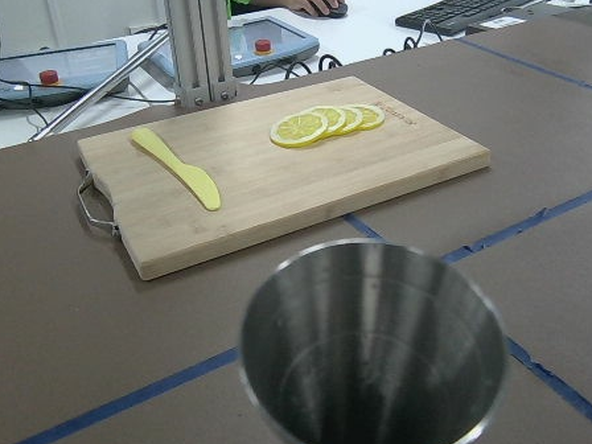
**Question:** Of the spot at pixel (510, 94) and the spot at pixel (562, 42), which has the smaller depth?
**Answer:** spot at pixel (510, 94)

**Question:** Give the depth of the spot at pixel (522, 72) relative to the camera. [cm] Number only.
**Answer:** 76.8

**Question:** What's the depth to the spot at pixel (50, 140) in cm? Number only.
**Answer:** 65.8

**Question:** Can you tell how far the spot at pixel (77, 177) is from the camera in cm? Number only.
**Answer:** 59.0

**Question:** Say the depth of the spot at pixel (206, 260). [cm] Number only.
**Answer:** 46.6

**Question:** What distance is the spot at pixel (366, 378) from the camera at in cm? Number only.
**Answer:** 16.6

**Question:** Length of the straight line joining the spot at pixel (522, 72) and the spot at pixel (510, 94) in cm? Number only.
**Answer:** 7.8

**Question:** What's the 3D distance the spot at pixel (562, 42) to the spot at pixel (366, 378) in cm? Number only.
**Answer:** 83.9

